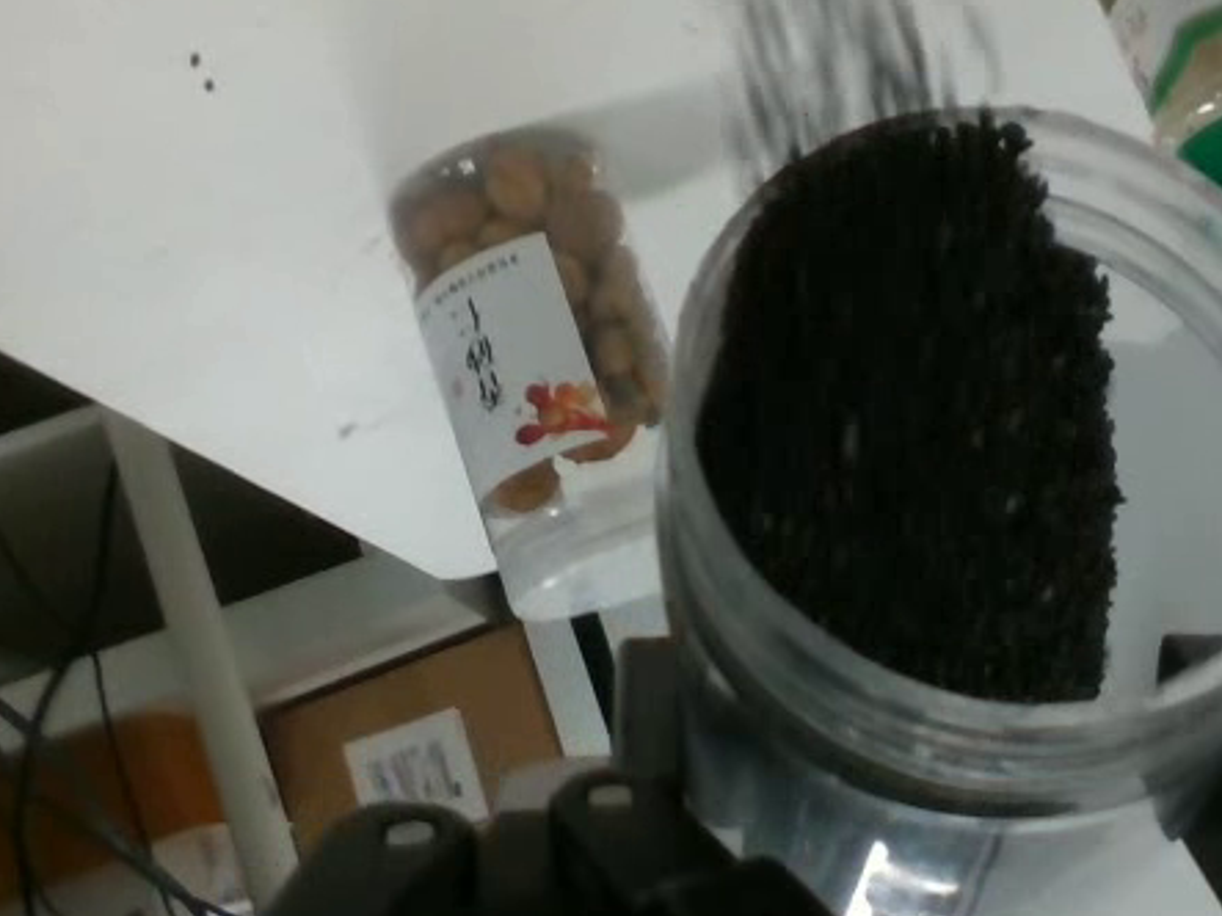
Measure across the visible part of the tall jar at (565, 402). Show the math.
True size ≈ 12.7 cm
Endpoints: (480, 139), (628, 596)
Size in pixels = √((628 - 480)² + (596 - 139)²) = 480 px
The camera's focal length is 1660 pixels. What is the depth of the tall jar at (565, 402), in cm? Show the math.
Depth = focal length · true size / size in pixels = 1660 · 12.7 / 480 = 43.9 cm
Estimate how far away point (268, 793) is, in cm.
118.8
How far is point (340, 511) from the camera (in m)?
0.70
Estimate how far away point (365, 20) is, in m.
0.37
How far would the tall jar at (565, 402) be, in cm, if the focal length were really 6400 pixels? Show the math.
Depth = focal length · true size / size in pixels = 6400 · 12.7 / 480 = 169.3 cm
